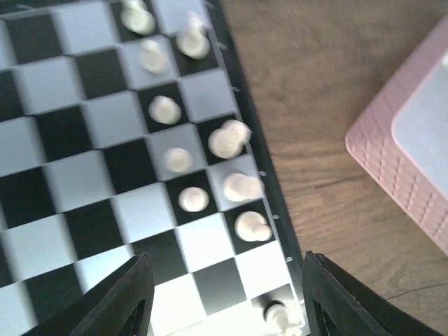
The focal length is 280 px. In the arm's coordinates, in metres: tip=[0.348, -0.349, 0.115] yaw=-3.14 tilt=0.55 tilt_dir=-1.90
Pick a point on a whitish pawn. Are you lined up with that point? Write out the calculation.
Whitish pawn: pixel (193, 199)
Spot straight below the gripper: (202, 233)
Offset right in the image ≈ -0.007 m
Offset up in the image ≈ 0.023 m
Image right, in the arm's axes = (cos(yaw), sin(yaw)) = (cos(-3.14), sin(-3.14)) = (-1.000, -0.002)
Image up, in the arm's axes = (-sin(yaw), cos(yaw)) = (0.002, -1.000)
Move = offset right × image right + offset up × image up = -0.007 × (-1.000, -0.002) + 0.023 × (0.002, -1.000) = (0.007, -0.023) m
Target = tip + move = (0.348, -0.349) + (0.007, -0.023) = (0.355, -0.372) m
Distance to move = √(0.007² + (-0.023)²) = 0.024 m
Lined up (within 0.02 m)? 0.024 ≥ 0.02, so no
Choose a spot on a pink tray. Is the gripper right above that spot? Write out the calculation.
Pink tray: pixel (413, 178)
Spot straight below the gripper: (202, 233)
Offset right in the image ≈ 0.145 m
Offset up in the image ≈ 0.036 m
Image right, in the arm's axes = (cos(yaw), sin(yaw)) = (cos(-3.14), sin(-3.14)) = (-1.000, -0.002)
Image up, in the arm's axes = (-sin(yaw), cos(yaw)) = (0.002, -1.000)
Move = offset right × image right + offset up × image up = 0.145 × (-1.000, -0.002) + 0.036 × (0.002, -1.000) = (-0.145, -0.036) m
Target = tip + move = (0.348, -0.349) + (-0.145, -0.036) = (0.203, -0.385) m
Distance to move = √((-0.145)² + (-0.036)²) = 0.149 m
Lined up (within 0.02 m)? 0.149 ≥ 0.02, so no
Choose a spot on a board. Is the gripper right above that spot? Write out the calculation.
Board: pixel (89, 192)
Spot straight below the gripper: (202, 233)
Offset right in the image ≈ -0.072 m
Offset up in the image ≈ 0.027 m
Image right, in the arm's axes = (cos(yaw), sin(yaw)) = (cos(-3.14), sin(-3.14)) = (-1.000, -0.002)
Image up, in the arm's axes = (-sin(yaw), cos(yaw)) = (0.002, -1.000)
Move = offset right × image right + offset up × image up = -0.072 × (-1.000, -0.002) + 0.027 × (0.002, -1.000) = (0.072, -0.027) m
Target = tip + move = (0.348, -0.349) + (0.072, -0.027) = (0.420, -0.376) m
Distance to move = √(0.072² + (-0.027)²) = 0.077 m
Lined up (within 0.02 m)? 0.077 ≥ 0.02, so no
